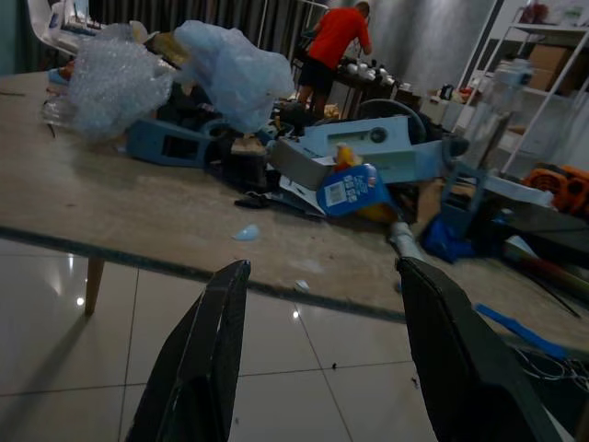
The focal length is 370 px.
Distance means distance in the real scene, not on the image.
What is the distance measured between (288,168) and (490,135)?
569 mm

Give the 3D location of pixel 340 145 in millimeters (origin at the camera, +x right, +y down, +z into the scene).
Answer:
(63, -96, 506)

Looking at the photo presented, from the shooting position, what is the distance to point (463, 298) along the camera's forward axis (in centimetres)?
8.5

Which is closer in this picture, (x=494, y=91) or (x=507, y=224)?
(x=507, y=224)

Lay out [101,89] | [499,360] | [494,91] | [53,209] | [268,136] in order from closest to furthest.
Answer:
[499,360], [53,209], [101,89], [268,136], [494,91]

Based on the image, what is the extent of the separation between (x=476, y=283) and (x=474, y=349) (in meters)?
0.38

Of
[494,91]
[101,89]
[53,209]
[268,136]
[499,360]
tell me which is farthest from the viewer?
[494,91]

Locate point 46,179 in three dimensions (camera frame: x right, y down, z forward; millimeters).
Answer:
(-258, -39, 387)

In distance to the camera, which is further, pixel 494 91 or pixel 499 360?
pixel 494 91

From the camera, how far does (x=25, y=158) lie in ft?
1.37

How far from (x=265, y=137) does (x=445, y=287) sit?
546mm

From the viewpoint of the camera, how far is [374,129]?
564 mm

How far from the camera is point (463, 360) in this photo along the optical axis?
2.76 inches

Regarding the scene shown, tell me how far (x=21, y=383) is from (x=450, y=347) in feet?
3.98

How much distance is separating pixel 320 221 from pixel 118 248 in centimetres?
22.9

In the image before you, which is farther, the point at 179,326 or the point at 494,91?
the point at 494,91

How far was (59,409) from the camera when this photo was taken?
3.048ft

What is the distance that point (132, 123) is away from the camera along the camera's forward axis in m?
0.46

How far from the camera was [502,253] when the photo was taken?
0.47 metres

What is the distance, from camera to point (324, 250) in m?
0.40

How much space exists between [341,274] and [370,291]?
31 mm

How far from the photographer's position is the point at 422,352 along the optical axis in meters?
0.09

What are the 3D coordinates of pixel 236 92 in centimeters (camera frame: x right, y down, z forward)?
(-8.2, -17.6, 52.8)
